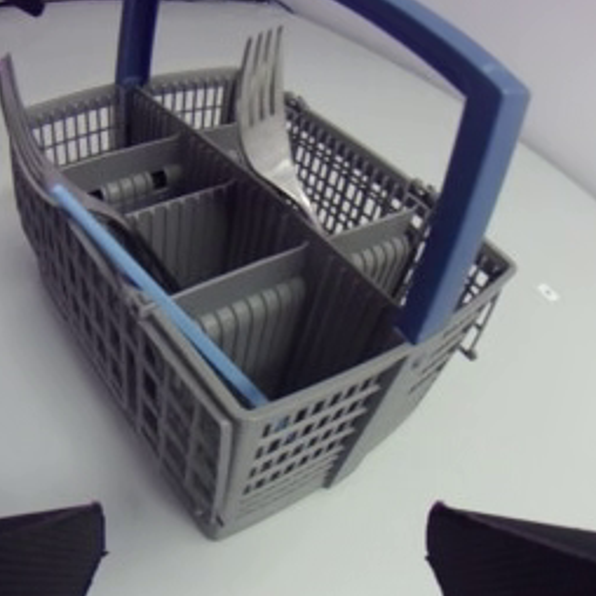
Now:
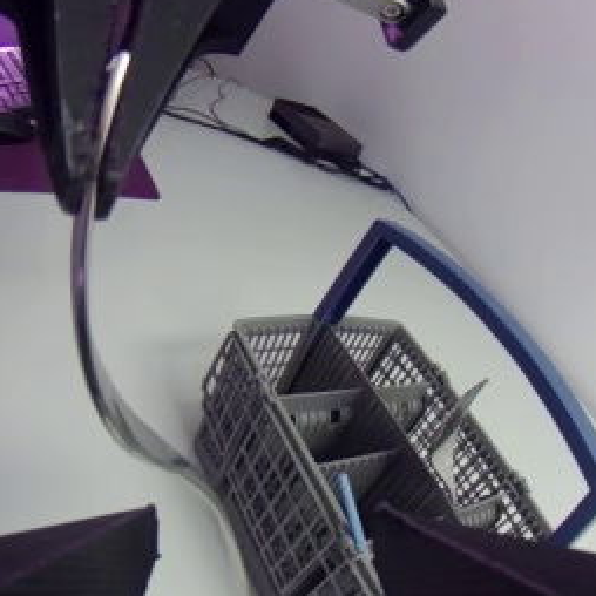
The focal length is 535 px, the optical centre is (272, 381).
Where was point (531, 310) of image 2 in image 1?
hidden
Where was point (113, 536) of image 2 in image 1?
on the gripper
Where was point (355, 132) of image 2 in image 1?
out of view
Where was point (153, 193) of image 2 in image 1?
out of view
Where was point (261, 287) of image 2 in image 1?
hidden
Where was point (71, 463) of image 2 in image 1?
out of view
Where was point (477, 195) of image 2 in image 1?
out of view
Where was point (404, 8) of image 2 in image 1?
out of view
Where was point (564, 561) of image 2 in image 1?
on the gripper
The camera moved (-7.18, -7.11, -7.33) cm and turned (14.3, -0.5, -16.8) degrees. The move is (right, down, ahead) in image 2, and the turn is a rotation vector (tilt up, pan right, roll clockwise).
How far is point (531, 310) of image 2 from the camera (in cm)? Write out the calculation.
Match in image 1: hidden, so can't triangulate
Depth ≈ 79.7 cm
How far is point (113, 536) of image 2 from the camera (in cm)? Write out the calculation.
Match in image 1: it moves with the camera, so can't triangulate
Depth ≈ 9.1 cm
